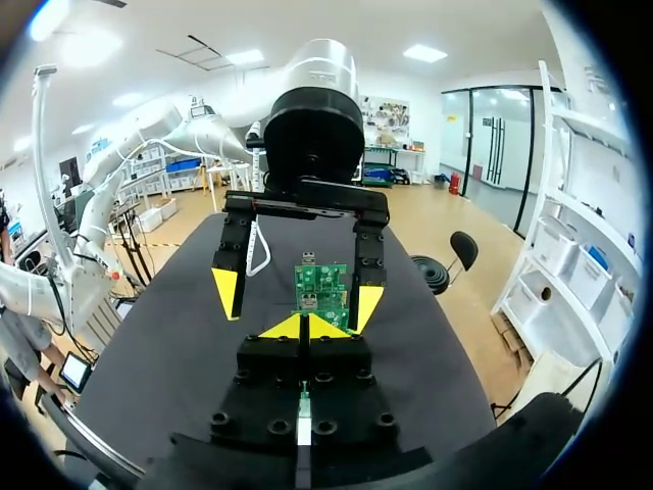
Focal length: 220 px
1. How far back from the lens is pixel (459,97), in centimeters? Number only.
304.5
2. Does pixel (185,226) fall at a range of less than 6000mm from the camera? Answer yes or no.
yes
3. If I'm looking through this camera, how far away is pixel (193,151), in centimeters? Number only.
43.1
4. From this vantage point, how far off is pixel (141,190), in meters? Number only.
3.727
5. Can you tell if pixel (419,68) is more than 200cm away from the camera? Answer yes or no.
yes
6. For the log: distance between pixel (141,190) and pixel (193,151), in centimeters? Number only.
504.2
